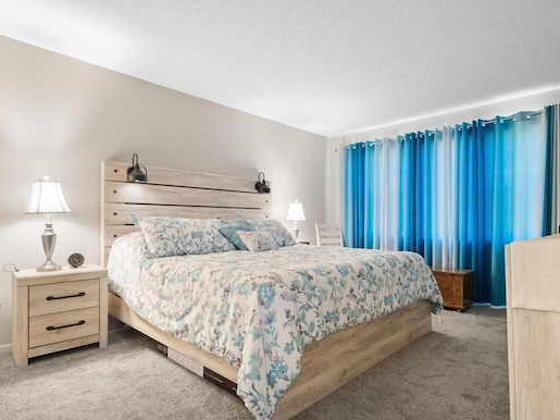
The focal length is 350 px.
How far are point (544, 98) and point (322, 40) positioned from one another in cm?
276

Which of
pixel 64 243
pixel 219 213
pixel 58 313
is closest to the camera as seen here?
pixel 58 313

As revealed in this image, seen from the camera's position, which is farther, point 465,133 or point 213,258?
point 465,133

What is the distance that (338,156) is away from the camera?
5.68m

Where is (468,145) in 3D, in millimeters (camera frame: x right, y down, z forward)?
(2325, -796, 4281)

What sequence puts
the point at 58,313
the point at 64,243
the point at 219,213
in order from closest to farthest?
the point at 58,313, the point at 64,243, the point at 219,213

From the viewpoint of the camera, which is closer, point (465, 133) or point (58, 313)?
point (58, 313)

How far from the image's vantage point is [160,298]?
7.82 ft

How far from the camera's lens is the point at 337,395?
197 cm

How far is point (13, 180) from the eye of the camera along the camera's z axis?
2.79m

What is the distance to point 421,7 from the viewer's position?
2.32 meters

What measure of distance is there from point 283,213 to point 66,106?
2.86m

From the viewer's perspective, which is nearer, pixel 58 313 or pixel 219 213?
pixel 58 313

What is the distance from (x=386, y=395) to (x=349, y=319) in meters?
0.46

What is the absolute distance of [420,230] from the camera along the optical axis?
4666 millimetres

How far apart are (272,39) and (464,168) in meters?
2.91

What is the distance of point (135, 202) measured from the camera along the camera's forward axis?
3394mm

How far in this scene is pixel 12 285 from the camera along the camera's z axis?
261cm

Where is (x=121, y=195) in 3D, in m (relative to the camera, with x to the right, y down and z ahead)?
(-1.48, -0.13, 3.31)

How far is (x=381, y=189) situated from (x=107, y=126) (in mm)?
3607

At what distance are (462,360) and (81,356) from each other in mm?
2732

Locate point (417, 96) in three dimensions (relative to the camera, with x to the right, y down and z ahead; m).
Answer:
(1.56, -1.29, 3.96)

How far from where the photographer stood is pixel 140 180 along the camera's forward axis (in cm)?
326
